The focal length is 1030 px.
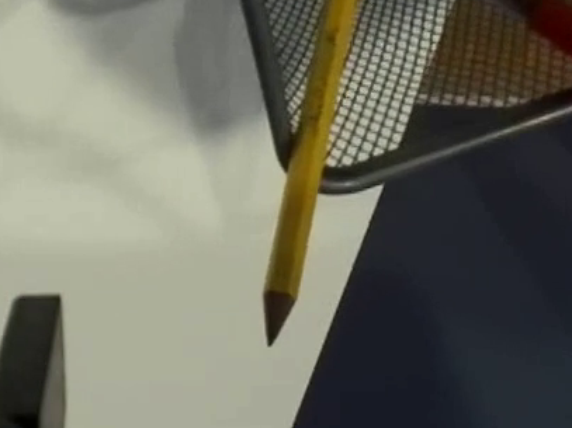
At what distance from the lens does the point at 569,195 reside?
3.896ft

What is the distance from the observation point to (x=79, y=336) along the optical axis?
41.3 cm

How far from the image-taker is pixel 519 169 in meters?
1.219

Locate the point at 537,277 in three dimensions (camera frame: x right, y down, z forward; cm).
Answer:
(23.8, 6.1, 103.7)

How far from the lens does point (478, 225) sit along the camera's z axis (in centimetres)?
110.4

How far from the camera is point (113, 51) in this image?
0.339 metres

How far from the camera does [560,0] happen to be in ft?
0.816

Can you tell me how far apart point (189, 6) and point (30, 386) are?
231mm

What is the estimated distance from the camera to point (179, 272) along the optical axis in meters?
0.407

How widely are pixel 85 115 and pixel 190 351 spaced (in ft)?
0.420

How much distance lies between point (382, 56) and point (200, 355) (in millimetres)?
209

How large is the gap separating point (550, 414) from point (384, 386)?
135 mm

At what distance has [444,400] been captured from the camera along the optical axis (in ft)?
2.825

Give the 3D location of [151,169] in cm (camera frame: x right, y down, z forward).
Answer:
(-5.0, -1.6, 37.3)

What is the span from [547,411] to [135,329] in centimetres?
54.3

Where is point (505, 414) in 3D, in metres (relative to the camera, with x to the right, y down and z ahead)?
(0.173, 0.162, 0.863)

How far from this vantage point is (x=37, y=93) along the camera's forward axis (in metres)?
0.340
